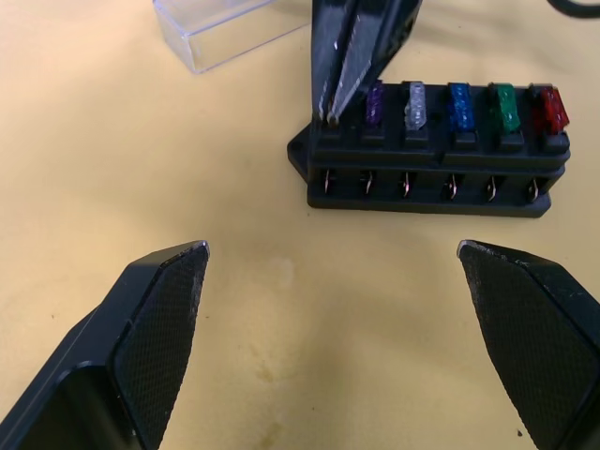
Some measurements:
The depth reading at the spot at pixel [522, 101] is 14.1cm.
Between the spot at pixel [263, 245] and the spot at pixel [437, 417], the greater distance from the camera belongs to the spot at pixel [263, 245].
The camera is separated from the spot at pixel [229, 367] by 12.8cm.
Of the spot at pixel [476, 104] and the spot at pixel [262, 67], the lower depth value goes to the spot at pixel [476, 104].
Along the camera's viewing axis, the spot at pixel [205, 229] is 15.5cm out.
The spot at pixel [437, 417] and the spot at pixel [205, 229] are 10.9cm apart.
